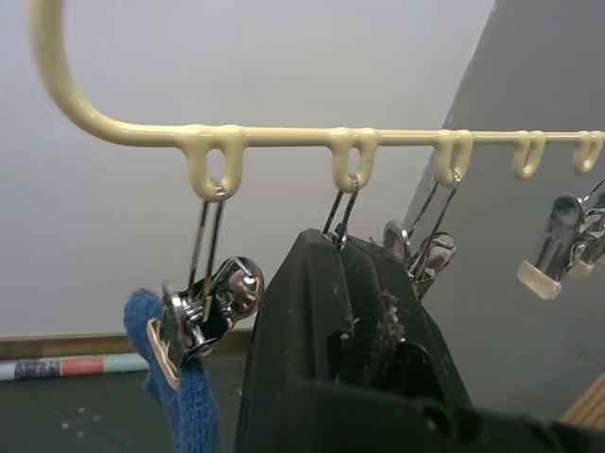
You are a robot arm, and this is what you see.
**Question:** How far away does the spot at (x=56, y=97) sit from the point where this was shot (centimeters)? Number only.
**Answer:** 8.0

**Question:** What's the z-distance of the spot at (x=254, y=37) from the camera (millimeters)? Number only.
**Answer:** 646

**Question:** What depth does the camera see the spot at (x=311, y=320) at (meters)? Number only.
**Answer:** 0.064

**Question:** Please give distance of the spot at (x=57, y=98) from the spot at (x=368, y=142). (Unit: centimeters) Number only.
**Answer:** 8.1

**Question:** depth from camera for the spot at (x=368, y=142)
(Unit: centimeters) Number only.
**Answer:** 11.5

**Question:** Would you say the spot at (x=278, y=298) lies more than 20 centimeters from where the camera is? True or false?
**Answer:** false

